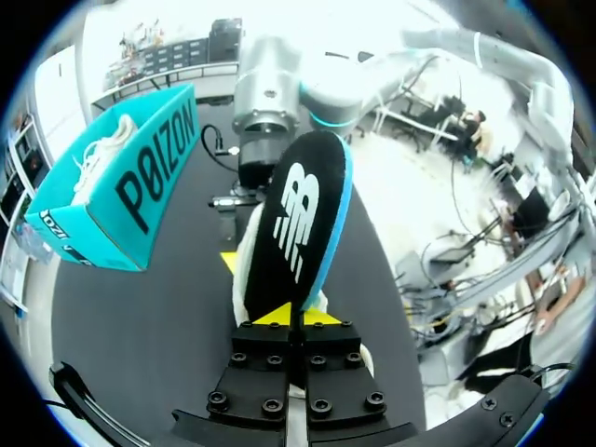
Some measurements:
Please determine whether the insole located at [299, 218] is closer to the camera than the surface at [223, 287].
Yes
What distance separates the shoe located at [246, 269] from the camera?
19.0 cm
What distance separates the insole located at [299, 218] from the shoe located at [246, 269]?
10.1 cm
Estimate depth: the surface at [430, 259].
87.0 cm
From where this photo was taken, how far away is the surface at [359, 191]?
161.9 cm
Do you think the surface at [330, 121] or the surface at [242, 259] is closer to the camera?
The surface at [242, 259]
